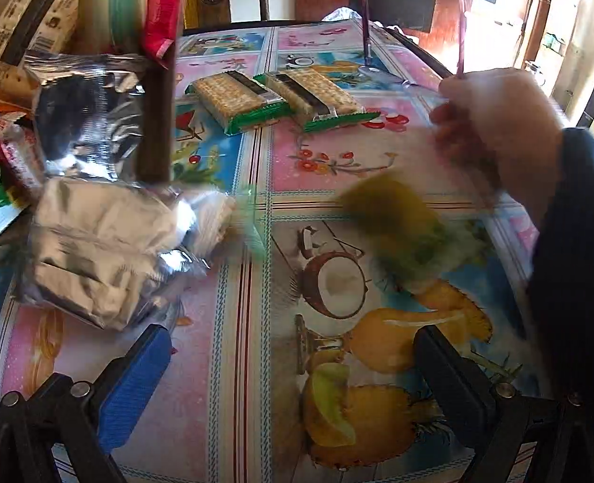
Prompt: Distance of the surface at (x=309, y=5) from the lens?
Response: 1114 mm

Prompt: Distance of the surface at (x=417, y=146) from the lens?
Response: 189 mm

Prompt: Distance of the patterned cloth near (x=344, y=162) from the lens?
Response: 180 mm

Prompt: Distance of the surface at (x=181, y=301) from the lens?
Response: 122 mm

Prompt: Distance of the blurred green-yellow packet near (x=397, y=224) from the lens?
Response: 149 mm

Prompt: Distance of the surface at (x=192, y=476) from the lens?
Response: 77 mm

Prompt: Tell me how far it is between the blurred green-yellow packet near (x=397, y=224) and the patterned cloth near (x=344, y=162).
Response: 56 mm

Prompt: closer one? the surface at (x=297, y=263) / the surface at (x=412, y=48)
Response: the surface at (x=297, y=263)

